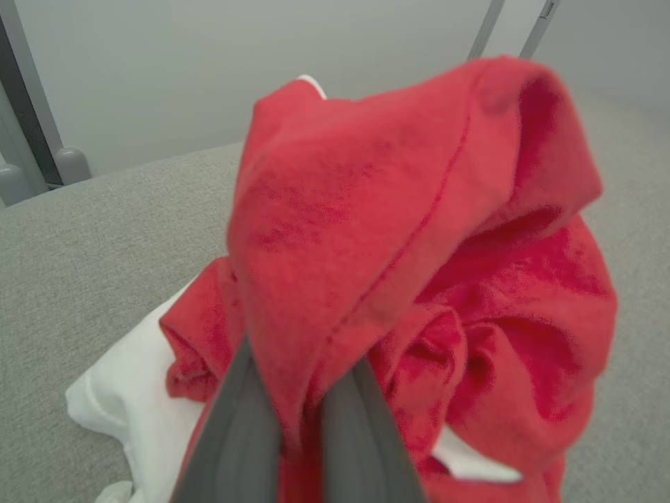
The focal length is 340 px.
As for pixel (550, 26) and pixel (218, 172), the farther away is pixel (550, 26).
For pixel (618, 184) versus pixel (123, 307), closer to the camera is pixel (123, 307).
A string stretched from pixel (320, 64) to pixel (105, 346) would measure 67.0 centimeters.
Measured point to point, pixel (184, 40) and pixel (123, 307) are 46.3 centimeters apart.
A string stretched from pixel (618, 184) to pixel (218, 172) would measure 39.8 centimeters.
Compared with pixel (105, 346), pixel (184, 40) is farther from the lens by 31.1 centimeters.
